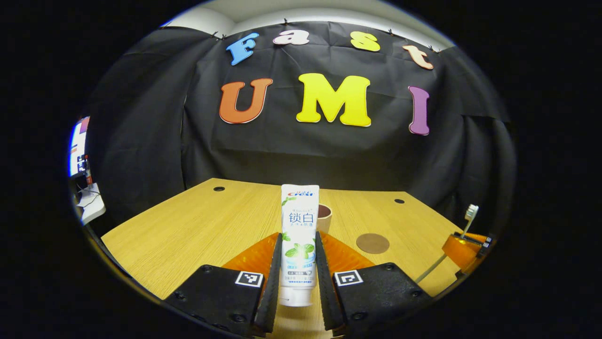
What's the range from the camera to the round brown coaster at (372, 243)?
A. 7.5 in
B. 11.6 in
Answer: B
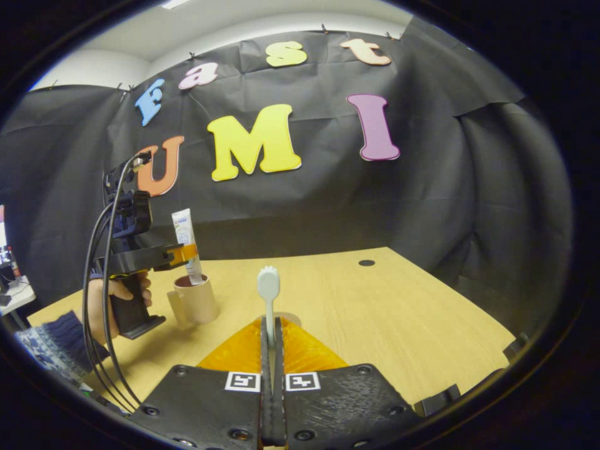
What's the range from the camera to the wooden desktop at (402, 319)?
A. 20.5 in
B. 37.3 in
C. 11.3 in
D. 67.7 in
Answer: C
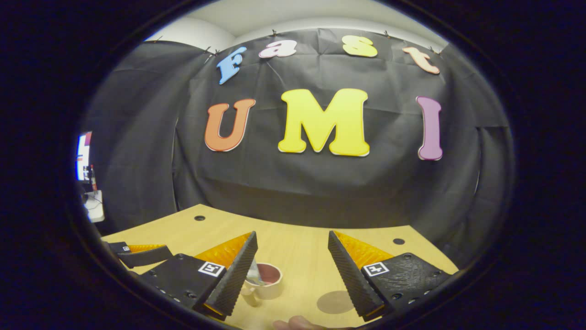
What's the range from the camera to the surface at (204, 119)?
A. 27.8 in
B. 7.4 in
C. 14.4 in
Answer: A
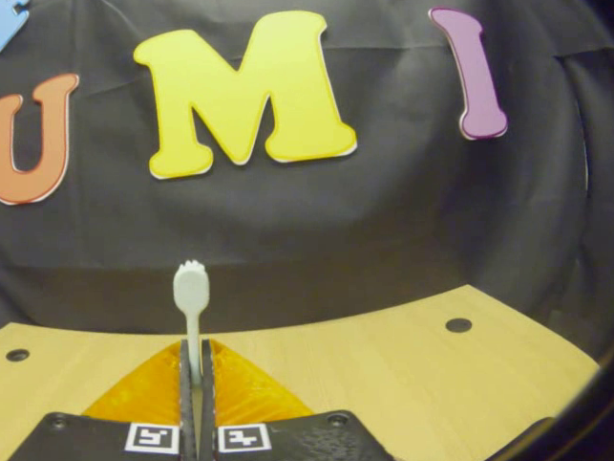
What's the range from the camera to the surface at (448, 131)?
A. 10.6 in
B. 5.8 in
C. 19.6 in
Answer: C
